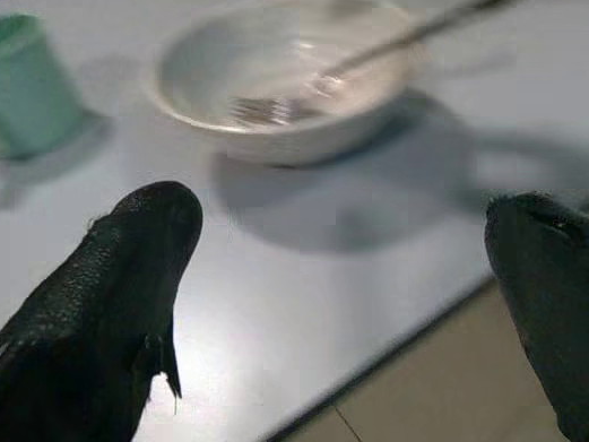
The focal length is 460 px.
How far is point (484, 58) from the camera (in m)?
0.325
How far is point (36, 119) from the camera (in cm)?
31.2
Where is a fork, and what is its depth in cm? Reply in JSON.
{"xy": [283, 109], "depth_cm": 30.0}
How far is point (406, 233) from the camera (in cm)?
23.2
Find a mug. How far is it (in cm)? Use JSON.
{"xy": [9, 105], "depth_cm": 29.4}
